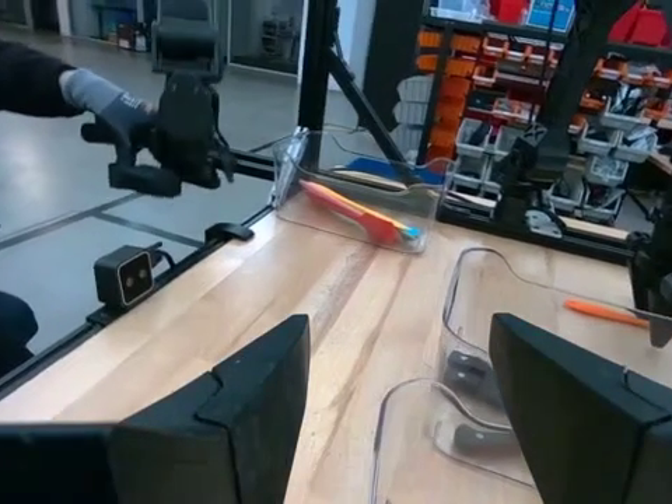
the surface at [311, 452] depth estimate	321 millimeters
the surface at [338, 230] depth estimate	667 millimeters
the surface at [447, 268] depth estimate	609 millimeters
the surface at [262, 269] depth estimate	544 millimeters
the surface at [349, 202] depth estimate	678 millimeters
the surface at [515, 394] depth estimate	90 millimeters
